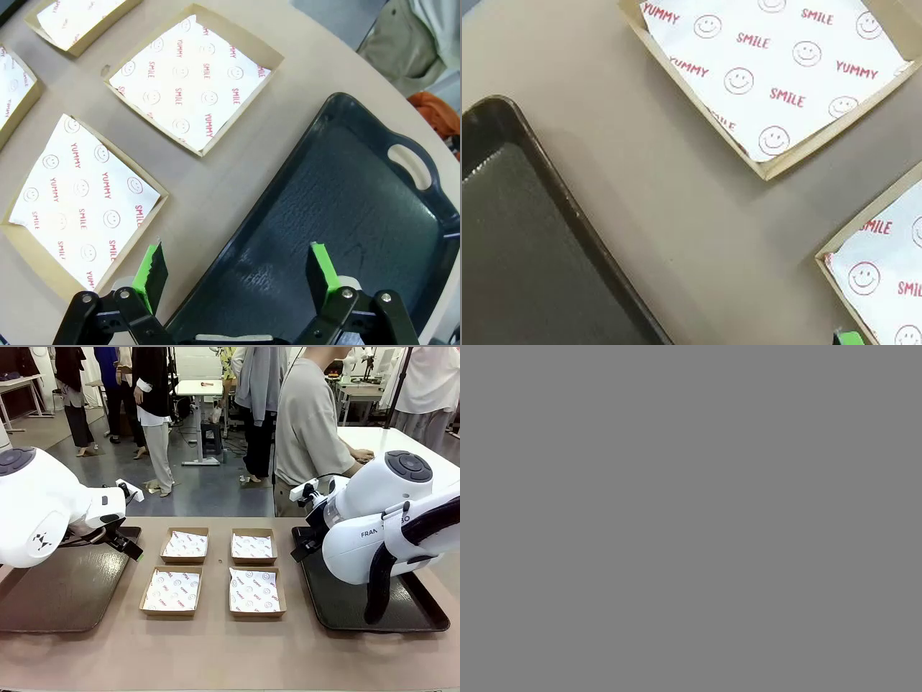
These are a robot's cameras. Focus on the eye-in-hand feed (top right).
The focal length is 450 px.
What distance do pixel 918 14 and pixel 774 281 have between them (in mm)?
203

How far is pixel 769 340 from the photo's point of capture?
0.234 metres

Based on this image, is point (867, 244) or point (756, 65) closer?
point (867, 244)

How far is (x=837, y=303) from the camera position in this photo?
233mm

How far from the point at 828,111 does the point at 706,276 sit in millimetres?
120

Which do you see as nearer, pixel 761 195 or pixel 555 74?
pixel 761 195

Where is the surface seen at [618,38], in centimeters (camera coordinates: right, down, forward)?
(-5.0, -9.1, 29.4)

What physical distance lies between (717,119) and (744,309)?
0.110 metres

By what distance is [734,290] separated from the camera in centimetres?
24.3

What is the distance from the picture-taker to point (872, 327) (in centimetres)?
22.0

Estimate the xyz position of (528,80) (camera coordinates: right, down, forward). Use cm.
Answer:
(-11.3, -6.5, 29.7)

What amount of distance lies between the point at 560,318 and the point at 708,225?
10.3 centimetres

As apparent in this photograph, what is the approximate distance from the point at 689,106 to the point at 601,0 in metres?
0.109

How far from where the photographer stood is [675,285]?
0.249 m

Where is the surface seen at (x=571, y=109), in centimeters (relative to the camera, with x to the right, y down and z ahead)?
(-7.9, -4.2, 28.6)

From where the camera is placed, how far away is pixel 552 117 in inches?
11.29

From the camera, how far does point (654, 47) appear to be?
0.273 m

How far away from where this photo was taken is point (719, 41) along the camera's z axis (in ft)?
0.919

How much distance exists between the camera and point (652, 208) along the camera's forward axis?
26.2 cm

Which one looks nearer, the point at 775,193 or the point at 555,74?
the point at 775,193
